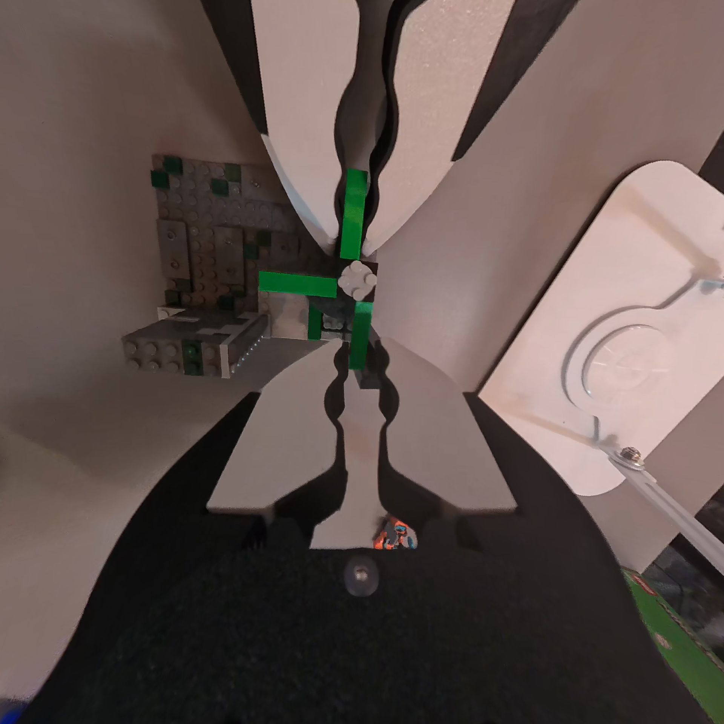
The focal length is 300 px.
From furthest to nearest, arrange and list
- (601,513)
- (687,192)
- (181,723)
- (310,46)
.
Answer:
(601,513) → (687,192) → (310,46) → (181,723)

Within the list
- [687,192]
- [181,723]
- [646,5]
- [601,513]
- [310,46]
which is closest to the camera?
[181,723]

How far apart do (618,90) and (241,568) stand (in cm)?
27.4

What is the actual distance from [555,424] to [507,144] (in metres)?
0.202

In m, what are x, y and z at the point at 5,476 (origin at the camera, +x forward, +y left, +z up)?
(0.238, 0.279, -0.089)

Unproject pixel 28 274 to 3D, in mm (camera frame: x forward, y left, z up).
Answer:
(187, 205, 54)

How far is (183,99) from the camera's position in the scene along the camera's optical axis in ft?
0.527

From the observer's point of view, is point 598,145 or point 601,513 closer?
point 598,145

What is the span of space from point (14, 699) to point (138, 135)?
628 mm

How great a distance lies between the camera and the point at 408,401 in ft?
0.301

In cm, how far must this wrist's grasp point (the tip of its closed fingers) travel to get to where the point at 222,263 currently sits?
10.9

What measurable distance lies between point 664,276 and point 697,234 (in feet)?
0.095

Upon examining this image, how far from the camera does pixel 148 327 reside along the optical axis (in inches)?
5.72

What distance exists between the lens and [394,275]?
0.200 metres

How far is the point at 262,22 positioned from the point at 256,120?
2.1 cm

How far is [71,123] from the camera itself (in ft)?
0.530

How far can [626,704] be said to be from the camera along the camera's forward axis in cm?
3.8

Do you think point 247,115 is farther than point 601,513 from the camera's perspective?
No

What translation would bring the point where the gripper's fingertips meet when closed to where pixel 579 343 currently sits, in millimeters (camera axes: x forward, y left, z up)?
(71, -154, 4)

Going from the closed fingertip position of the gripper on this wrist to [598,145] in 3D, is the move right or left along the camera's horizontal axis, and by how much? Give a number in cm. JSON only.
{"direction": "right", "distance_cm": 13.9}

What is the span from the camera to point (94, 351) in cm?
20.6

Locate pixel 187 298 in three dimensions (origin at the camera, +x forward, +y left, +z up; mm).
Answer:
(193, 111, 40)

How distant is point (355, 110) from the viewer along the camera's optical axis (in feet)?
0.546

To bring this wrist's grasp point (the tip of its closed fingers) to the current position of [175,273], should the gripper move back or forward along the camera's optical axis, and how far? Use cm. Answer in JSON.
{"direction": "forward", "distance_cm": 4.2}

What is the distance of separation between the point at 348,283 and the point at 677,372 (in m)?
0.271

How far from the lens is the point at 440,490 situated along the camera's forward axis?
0.067 metres
